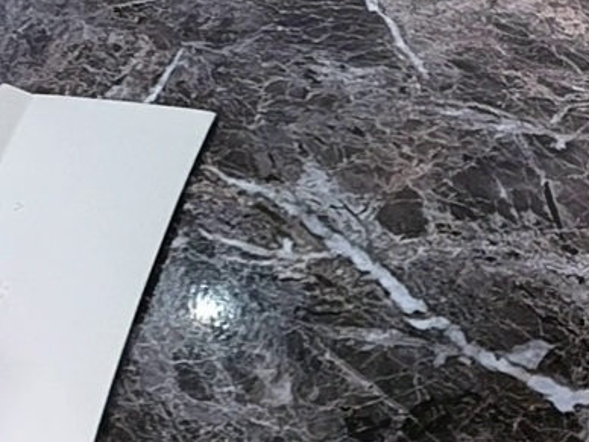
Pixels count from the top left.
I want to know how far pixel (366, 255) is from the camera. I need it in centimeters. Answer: That's 16.2 centimeters.
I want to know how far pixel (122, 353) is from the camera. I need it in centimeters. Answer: That's 17.0 centimeters.
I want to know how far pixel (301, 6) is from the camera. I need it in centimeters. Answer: That's 21.2 centimeters.
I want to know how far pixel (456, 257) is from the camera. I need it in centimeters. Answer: That's 15.5 centimeters.
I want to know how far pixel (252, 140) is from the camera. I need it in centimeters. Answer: That's 19.0 centimeters.
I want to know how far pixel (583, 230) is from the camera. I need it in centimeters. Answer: That's 14.7 centimeters.
